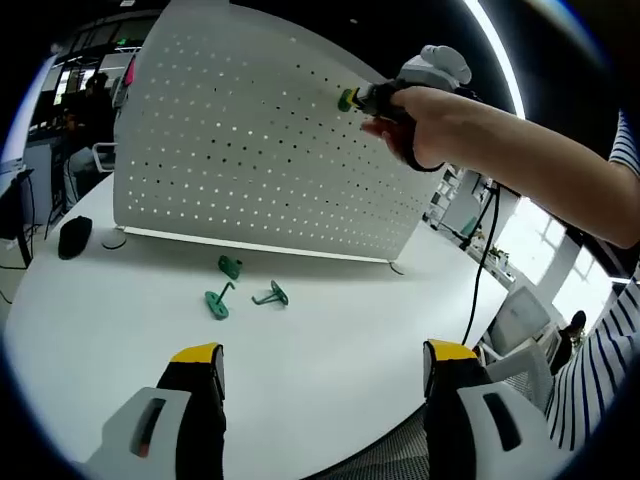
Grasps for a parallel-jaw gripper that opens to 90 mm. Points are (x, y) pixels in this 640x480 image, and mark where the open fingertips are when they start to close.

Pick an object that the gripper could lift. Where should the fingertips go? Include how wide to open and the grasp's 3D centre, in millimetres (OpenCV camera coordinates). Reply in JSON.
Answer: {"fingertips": [[215, 291], [230, 310]], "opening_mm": 36, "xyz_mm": [-128, 70, 246]}

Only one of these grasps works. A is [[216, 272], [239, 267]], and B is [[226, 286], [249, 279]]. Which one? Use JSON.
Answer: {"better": "A", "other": "misses"}

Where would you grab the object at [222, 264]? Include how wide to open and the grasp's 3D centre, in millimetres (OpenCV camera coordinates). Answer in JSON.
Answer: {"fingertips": [[216, 278], [238, 263]], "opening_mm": 57, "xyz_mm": [-146, 38, 306]}

